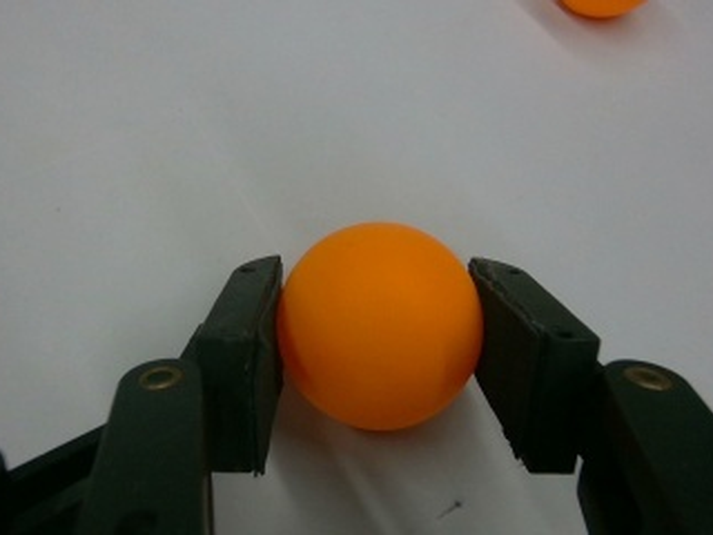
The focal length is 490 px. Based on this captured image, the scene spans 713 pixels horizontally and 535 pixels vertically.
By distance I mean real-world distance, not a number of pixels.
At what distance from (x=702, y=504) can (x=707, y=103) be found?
0.566ft

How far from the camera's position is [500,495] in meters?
0.11

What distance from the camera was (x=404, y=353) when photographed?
0.225 feet

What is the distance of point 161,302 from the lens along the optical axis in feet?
0.36

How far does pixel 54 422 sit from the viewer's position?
0.10 m

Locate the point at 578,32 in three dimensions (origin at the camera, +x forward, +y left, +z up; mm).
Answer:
(177, -80, 85)

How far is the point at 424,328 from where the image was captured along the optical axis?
0.226 feet

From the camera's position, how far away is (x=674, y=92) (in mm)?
171

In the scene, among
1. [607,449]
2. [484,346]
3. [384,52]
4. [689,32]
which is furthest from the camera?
[689,32]

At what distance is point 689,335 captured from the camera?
132mm

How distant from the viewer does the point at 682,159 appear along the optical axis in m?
0.16

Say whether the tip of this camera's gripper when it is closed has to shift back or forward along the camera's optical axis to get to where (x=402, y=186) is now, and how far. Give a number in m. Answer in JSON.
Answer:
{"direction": "forward", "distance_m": 0.023}

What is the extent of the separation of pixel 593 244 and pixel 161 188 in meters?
0.12

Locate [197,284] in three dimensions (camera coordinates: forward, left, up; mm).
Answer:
(114, 38, -4)

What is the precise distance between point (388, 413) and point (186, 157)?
0.300 feet

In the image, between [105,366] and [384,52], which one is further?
[384,52]

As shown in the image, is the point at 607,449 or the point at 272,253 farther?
the point at 272,253

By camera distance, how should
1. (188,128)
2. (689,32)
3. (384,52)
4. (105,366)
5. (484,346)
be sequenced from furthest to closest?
(689,32) → (384,52) → (188,128) → (105,366) → (484,346)

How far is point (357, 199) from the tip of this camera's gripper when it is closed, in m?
0.03

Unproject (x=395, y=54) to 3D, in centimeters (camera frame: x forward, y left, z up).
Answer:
(15.7, -1.2, 6.9)

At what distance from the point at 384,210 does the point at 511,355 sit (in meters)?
0.07

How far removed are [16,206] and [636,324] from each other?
160 millimetres

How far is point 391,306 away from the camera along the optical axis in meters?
0.07

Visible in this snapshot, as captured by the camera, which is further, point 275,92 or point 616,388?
point 275,92

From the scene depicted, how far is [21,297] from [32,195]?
2.7 centimetres

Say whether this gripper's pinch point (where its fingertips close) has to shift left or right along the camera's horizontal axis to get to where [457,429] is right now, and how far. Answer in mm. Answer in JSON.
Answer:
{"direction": "right", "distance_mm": 19}

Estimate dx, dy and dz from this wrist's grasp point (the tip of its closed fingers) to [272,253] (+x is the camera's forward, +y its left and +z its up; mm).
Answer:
(8, 25, 10)
